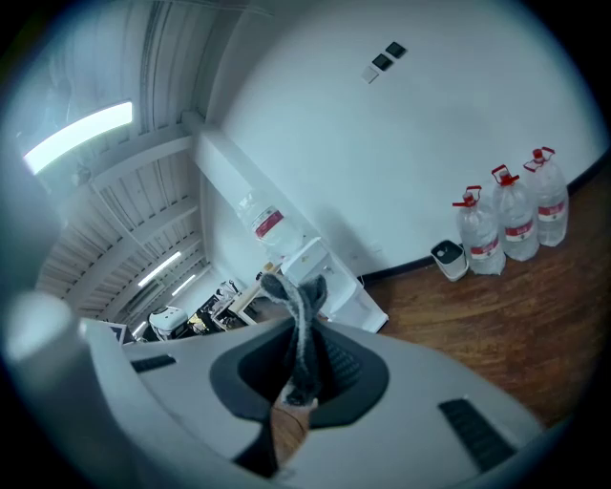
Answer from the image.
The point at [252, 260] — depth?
106.2 in
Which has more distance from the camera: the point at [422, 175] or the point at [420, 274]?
the point at [420, 274]
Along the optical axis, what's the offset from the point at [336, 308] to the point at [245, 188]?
18.9 in
